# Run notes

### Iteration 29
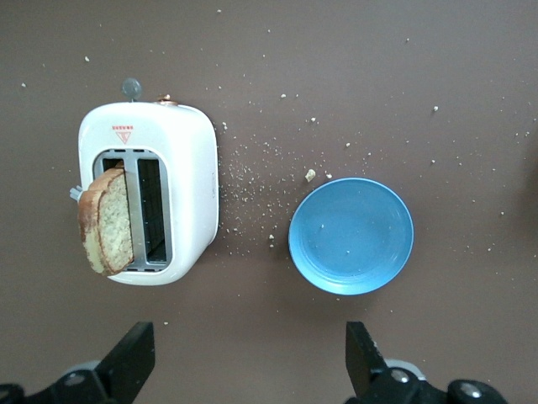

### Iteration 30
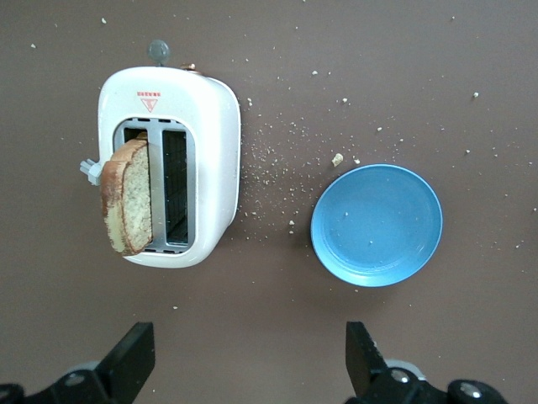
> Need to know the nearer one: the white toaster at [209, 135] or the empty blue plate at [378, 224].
the white toaster
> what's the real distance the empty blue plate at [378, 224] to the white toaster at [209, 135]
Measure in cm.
30.7 centimeters
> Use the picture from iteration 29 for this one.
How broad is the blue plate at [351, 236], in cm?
19.8 centimeters
